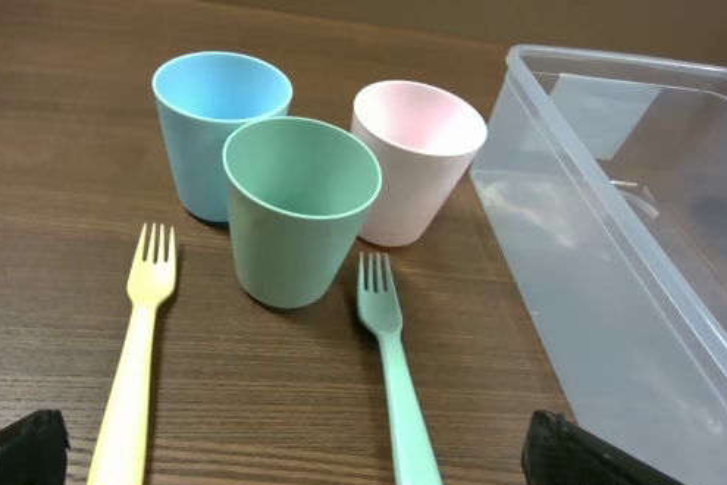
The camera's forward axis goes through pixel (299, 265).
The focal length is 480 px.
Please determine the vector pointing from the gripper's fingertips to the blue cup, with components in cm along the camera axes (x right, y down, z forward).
-4.8, -14.5, 20.5
